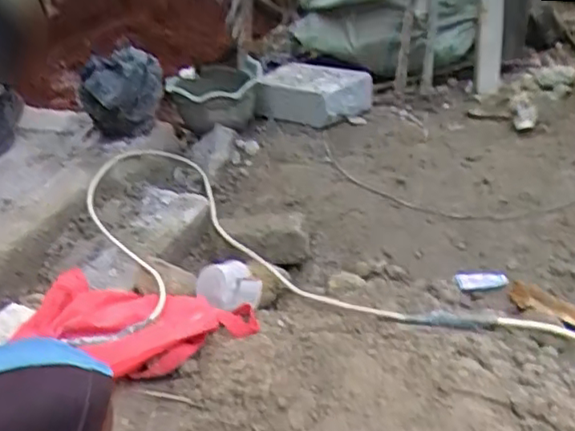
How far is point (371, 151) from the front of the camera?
151.6 cm

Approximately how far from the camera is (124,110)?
1.442 m

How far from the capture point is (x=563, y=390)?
867 millimetres

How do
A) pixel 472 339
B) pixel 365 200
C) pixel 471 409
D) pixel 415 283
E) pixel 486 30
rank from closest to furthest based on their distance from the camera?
pixel 471 409
pixel 472 339
pixel 415 283
pixel 365 200
pixel 486 30

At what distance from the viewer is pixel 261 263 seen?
45.93 inches

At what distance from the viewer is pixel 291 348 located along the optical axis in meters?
1.010

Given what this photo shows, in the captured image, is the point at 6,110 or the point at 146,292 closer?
the point at 146,292

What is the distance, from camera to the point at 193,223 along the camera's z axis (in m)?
1.312

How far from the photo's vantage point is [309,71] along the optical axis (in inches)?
75.62

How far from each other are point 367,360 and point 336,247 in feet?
1.163

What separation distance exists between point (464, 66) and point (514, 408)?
3.672 feet

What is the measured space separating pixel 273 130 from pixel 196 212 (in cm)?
42.7

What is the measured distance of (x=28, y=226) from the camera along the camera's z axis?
1231 mm

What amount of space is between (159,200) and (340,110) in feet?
1.734

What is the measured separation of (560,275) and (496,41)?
2.778 feet

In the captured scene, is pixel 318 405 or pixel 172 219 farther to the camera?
pixel 172 219

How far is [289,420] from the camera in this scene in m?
0.905

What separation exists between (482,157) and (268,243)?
1.869 feet

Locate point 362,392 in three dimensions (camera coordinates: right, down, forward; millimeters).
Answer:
(110, 261, 909)

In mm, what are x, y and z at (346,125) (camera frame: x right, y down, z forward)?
(150, -227, 1561)

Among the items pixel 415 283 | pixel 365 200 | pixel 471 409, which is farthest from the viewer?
pixel 365 200

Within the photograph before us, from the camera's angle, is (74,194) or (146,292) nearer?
(146,292)

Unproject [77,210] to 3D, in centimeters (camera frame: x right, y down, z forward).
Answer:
(-43.1, -1.1, 129.5)
